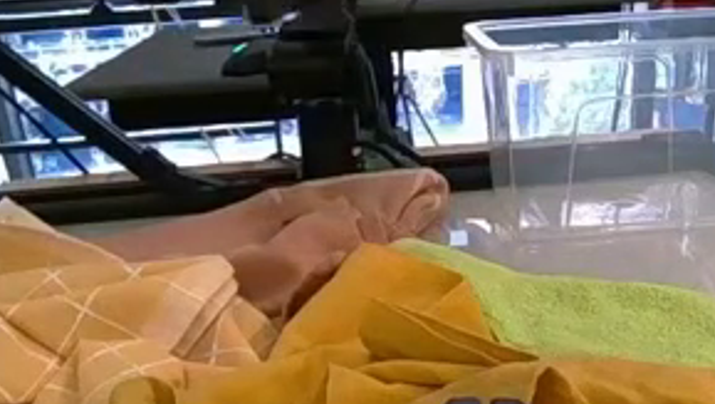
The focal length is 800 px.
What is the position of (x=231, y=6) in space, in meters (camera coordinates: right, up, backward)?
(-0.077, 0.120, -0.523)

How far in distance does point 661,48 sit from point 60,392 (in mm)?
456

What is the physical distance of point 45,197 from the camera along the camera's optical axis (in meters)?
0.80

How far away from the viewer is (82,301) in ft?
1.51

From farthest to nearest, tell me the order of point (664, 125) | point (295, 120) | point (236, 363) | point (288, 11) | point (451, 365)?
point (295, 120)
point (664, 125)
point (288, 11)
point (236, 363)
point (451, 365)

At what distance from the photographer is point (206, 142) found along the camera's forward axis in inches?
38.49

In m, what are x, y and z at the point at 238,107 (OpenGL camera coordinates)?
(-0.151, 0.118, -1.073)

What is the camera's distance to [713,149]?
61.1 centimetres

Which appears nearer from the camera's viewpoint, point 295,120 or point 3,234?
point 3,234

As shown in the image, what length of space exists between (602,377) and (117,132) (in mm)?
567

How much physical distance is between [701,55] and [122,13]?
312.9 centimetres

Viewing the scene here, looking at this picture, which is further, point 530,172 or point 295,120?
point 295,120

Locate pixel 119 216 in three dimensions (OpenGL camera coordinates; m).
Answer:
(-0.219, -0.016, -0.770)

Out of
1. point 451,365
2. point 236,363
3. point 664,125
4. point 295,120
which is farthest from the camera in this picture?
point 295,120

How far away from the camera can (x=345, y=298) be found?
44.1 centimetres

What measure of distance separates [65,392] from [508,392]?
0.25 m

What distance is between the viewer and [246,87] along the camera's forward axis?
1.06 metres

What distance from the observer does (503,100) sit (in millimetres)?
613

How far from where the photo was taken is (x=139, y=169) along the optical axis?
0.75 m

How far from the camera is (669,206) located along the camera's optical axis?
0.62 m

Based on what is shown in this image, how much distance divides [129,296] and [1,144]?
11.224 feet

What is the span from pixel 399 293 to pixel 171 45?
1.05 m

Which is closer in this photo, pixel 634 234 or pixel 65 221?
pixel 634 234
